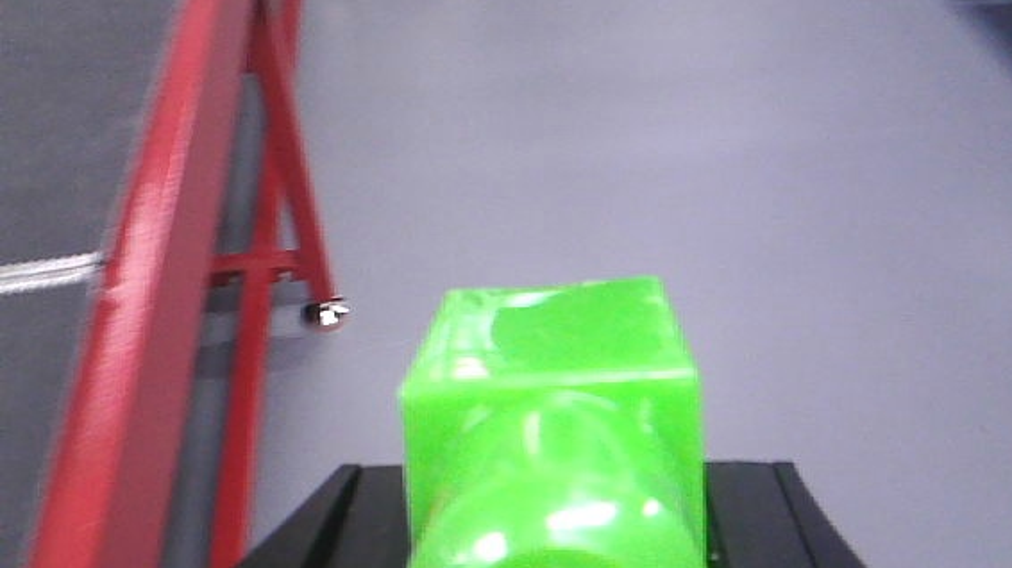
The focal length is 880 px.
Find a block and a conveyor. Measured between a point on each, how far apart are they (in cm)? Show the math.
Block: at (551, 400), depth ≈ 9.8 cm
Conveyor: at (72, 61), depth ≈ 76.3 cm
Difference in the image plane ≈ 45.5 cm
Depth difference = 76.3 − 9.8 = 66.5 cm
Distance = √(difference in the image plane² + depth difference²) = √(45.5² + 66.5²) = 80.6 cm
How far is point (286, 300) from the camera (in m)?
1.596
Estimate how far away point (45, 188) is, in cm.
64.7
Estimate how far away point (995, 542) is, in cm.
128.3
